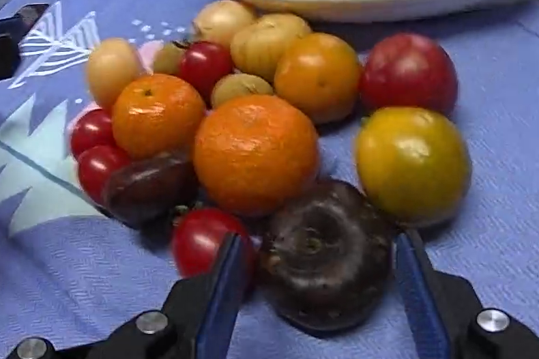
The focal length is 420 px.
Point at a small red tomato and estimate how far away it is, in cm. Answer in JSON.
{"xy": [200, 240], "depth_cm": 13.1}
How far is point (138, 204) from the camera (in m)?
0.142
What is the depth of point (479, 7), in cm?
22.2
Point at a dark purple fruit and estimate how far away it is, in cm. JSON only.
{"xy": [325, 267], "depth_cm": 12.2}
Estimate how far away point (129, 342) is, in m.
0.068
